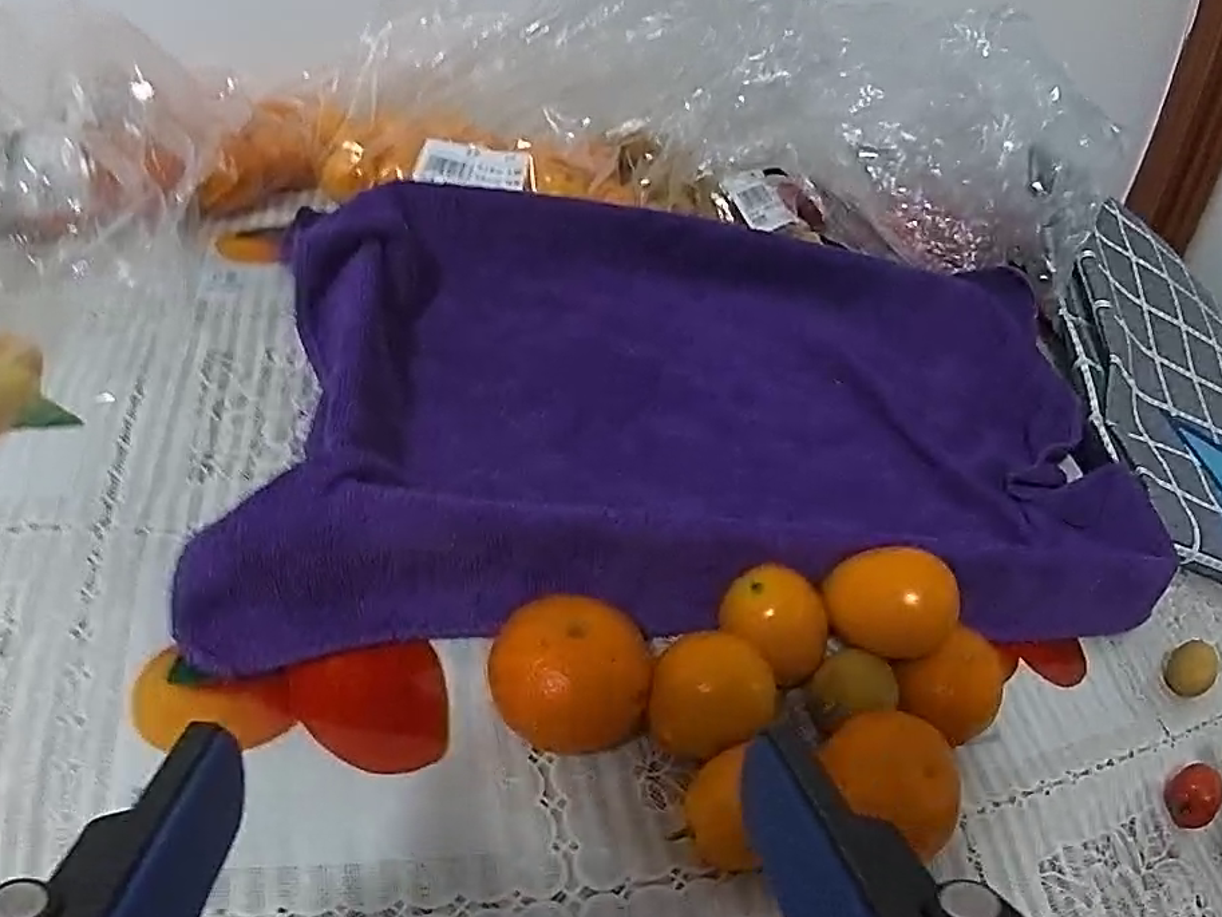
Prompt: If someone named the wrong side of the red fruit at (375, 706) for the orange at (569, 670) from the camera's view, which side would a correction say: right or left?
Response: Right.

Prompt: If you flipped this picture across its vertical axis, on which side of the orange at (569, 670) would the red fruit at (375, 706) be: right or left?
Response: Right.

